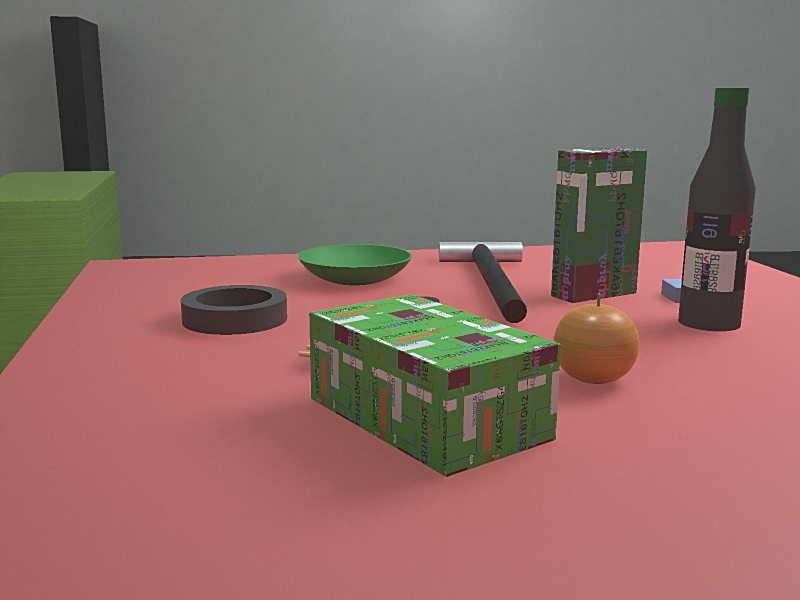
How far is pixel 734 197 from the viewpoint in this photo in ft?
2.64

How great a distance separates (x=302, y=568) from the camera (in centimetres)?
42.9

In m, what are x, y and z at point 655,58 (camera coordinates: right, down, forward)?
(1.247, -1.178, 4.171)

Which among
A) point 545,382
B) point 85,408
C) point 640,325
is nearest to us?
point 545,382

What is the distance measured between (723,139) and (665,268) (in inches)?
12.99

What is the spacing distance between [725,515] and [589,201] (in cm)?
49.1

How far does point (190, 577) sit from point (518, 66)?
13.087 ft

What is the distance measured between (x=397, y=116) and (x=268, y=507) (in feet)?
12.52

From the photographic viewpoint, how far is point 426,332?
1.926 ft

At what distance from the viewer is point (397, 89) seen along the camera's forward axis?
4.14 meters

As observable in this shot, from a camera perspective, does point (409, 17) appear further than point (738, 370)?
Yes

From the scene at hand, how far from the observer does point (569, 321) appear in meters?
0.68

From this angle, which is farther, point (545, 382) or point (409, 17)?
point (409, 17)

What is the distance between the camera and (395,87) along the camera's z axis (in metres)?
4.13

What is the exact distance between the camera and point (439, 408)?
522mm

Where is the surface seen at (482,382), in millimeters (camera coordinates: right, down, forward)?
(51, 51, 529)

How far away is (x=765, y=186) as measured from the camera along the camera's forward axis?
4.36 metres
